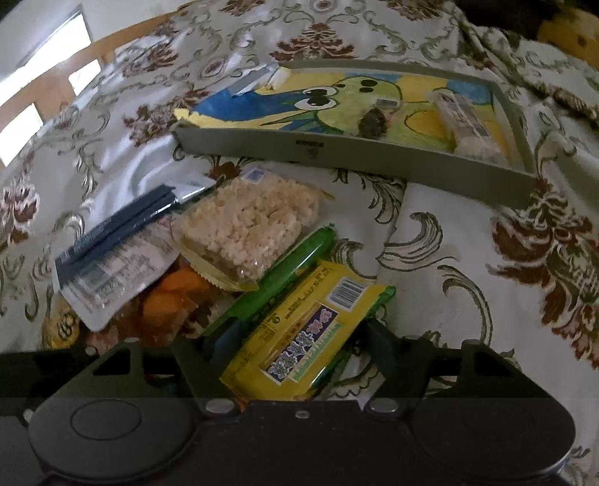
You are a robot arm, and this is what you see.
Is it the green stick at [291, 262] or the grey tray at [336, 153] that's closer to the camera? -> the green stick
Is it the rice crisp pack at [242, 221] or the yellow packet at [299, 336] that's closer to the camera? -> the yellow packet
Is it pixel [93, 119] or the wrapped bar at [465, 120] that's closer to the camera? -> the wrapped bar at [465, 120]
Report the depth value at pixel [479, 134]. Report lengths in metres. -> 0.187 metres
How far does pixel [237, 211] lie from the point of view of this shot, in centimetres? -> 19.0 centimetres
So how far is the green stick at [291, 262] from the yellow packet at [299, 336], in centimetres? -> 5.1 centimetres
